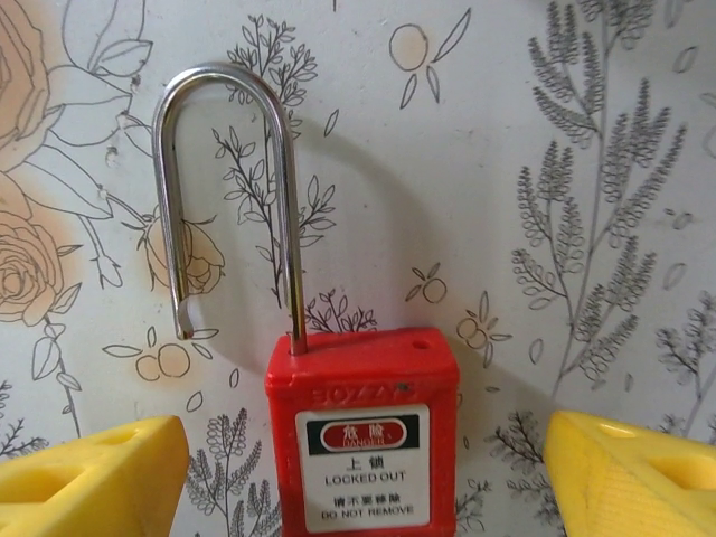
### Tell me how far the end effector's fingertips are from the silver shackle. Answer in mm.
It measures 81 mm.

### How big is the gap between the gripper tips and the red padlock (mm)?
I'd put it at 11 mm.

